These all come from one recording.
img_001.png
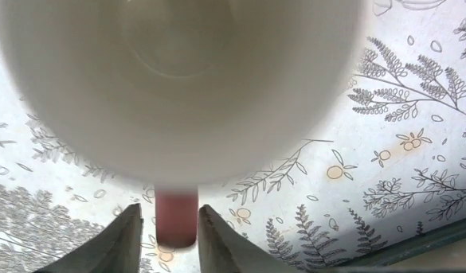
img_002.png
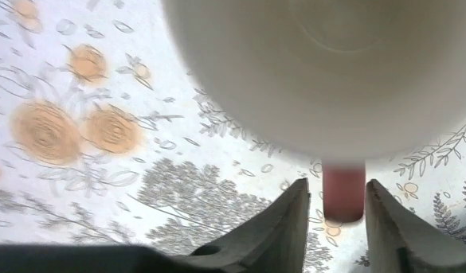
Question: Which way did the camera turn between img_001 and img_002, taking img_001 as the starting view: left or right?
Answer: Left

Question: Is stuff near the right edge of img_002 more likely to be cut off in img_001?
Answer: No

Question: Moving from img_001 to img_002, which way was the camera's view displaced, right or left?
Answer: Left

